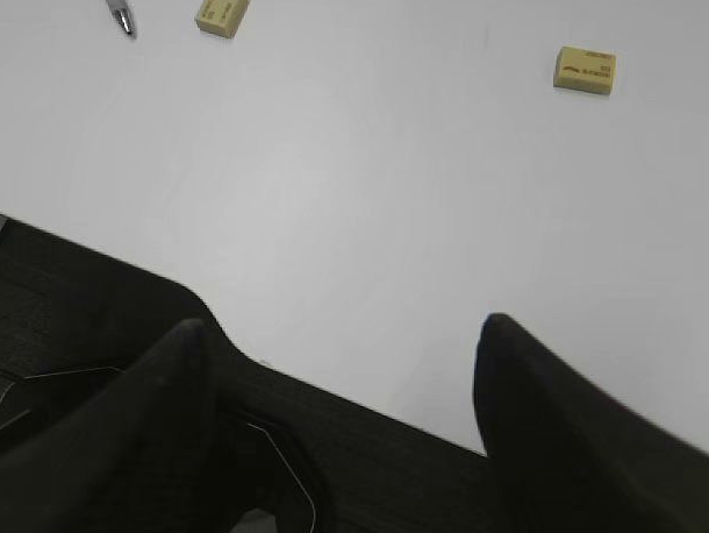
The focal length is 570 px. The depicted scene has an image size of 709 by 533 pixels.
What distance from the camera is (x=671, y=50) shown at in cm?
34.7

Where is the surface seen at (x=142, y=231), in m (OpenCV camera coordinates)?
(-0.122, -0.020, 0.328)

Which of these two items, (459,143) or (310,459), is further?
(310,459)

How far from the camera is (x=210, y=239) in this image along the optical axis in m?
0.325

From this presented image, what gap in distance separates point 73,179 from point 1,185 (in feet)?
0.140

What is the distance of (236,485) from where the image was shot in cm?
77.5

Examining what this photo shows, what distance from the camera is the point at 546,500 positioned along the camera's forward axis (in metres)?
0.088

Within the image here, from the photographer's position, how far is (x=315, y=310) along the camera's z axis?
315mm

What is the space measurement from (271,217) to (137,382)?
9.50 inches

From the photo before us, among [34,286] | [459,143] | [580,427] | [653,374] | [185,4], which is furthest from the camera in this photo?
[34,286]

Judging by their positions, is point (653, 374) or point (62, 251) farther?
point (62, 251)

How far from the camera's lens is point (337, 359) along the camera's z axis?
0.308 meters

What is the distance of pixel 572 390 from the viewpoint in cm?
8.9

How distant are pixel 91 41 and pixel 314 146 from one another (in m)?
0.160

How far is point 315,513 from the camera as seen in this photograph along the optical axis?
0.833 m

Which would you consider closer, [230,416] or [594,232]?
[594,232]

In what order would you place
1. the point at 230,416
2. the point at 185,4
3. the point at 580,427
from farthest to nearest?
1. the point at 230,416
2. the point at 185,4
3. the point at 580,427

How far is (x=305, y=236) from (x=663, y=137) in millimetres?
216

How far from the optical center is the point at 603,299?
31.2 centimetres

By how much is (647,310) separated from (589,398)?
0.254 m

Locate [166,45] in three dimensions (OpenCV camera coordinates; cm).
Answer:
(-11.8, -13.9, 35.5)

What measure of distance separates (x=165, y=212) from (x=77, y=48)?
12.7cm

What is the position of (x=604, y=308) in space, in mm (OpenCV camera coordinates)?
(135, 23, 311)
